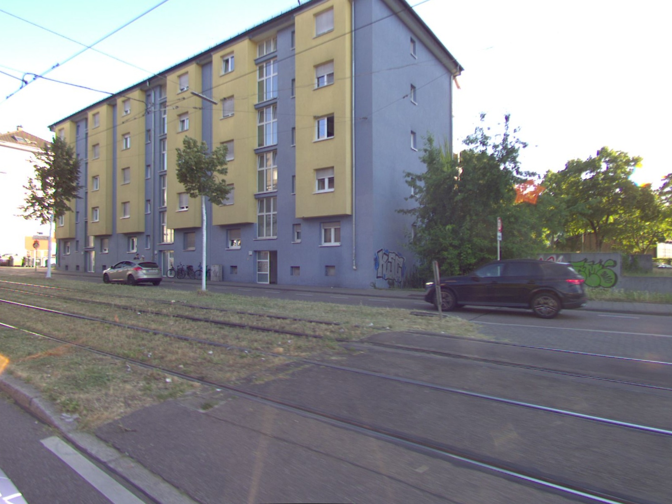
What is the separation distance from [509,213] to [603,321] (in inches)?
329

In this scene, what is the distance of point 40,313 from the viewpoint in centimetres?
963

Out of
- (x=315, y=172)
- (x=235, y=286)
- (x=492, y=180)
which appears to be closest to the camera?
(x=492, y=180)

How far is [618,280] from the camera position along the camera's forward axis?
11498 mm

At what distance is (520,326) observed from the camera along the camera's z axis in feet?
33.0

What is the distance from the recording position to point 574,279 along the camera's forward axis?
11890 mm

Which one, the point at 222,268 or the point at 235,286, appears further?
the point at 222,268

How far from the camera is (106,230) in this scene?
35.4 m

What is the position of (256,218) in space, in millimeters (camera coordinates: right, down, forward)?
(-5005, -2040, 26123)

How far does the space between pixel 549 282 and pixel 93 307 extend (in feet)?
41.4

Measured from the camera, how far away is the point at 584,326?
10.4 metres

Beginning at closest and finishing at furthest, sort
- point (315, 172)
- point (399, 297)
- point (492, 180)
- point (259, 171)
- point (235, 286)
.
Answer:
point (399, 297) → point (492, 180) → point (315, 172) → point (235, 286) → point (259, 171)

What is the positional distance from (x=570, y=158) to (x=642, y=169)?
636 centimetres

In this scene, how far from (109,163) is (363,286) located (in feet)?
89.5

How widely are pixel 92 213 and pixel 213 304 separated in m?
31.0

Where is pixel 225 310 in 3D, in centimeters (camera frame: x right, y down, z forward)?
(-292, 151, 1092)

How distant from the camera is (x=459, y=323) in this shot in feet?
32.6

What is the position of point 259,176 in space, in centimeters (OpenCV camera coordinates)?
(-487, -471, 2648)

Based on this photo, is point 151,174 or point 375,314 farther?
point 151,174

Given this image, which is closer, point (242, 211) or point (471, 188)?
point (471, 188)

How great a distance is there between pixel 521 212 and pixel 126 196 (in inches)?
1158

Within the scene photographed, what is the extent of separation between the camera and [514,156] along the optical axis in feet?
60.2

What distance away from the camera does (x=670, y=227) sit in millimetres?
50121
